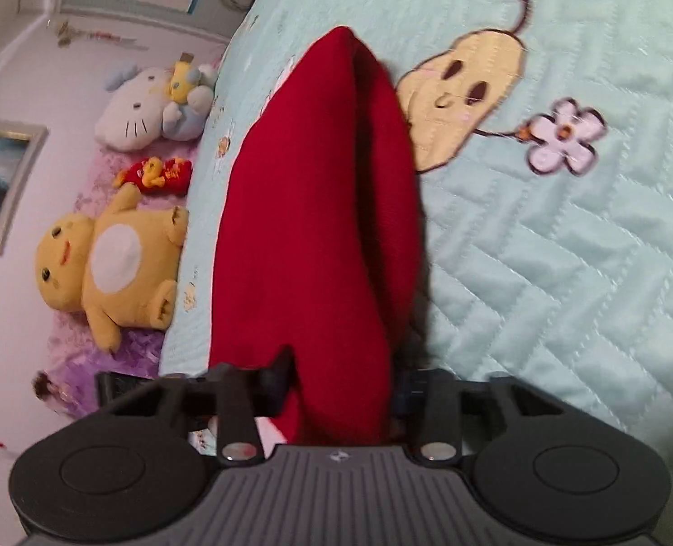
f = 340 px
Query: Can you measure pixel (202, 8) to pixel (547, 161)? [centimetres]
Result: 276.9 centimetres
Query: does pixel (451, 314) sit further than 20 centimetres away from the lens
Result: no
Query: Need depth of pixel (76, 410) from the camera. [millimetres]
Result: 919 millimetres
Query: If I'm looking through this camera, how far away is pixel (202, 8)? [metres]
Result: 1.765 metres
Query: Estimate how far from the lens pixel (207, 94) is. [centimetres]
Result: 123.7 centimetres
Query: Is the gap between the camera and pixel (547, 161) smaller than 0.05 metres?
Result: no
